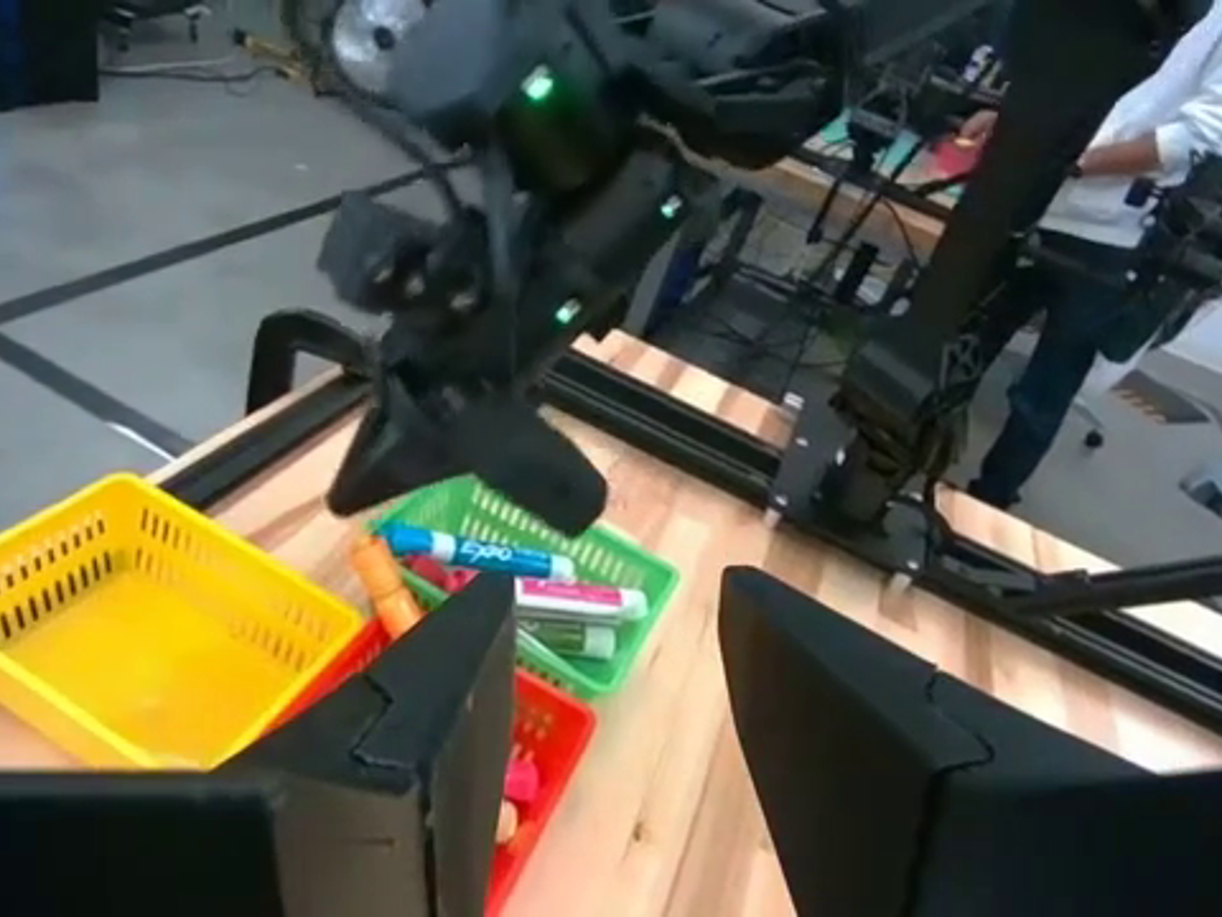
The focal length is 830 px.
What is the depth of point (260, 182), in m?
2.979
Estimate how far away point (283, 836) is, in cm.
3.6
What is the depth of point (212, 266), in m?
2.419
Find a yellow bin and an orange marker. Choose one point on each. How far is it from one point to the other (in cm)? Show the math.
Yellow bin: at (123, 622), depth ≈ 40.4 cm
Orange marker: at (395, 607), depth ≈ 38.7 cm
Gap across the image ≈ 13.8 cm
Depth gap = 40.4 − 38.7 = 1.7 cm
Straight-line distance = √(gap across the image² + depth gap²) = √(13.8² + 1.7²) = 13.9 cm
